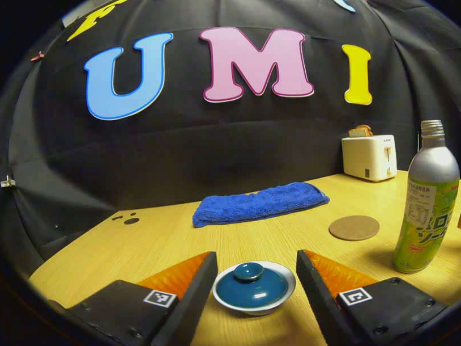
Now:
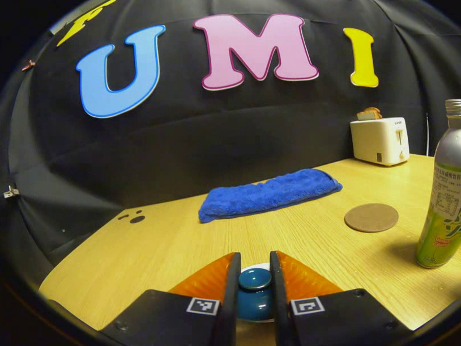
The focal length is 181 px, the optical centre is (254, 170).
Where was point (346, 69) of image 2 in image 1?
[341, 86]
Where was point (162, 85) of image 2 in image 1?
[166, 93]
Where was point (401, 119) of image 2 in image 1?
[391, 137]
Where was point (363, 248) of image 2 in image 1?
[344, 254]
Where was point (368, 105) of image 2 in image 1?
[360, 122]
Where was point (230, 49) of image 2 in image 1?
[232, 63]
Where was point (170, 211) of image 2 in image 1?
[164, 215]
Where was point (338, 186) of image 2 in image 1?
[325, 199]
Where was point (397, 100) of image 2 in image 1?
[389, 117]
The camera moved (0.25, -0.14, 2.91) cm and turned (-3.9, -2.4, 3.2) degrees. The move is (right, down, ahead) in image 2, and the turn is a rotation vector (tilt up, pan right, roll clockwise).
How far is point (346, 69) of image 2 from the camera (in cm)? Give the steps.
Match in image 1: (341, 86)
Lens distortion: too large to triangulate
Depth by eye ≈ 50.4 cm
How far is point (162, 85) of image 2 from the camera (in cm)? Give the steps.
Match in image 1: (166, 93)
Lens distortion: too large to triangulate
Depth by eye ≈ 42.4 cm
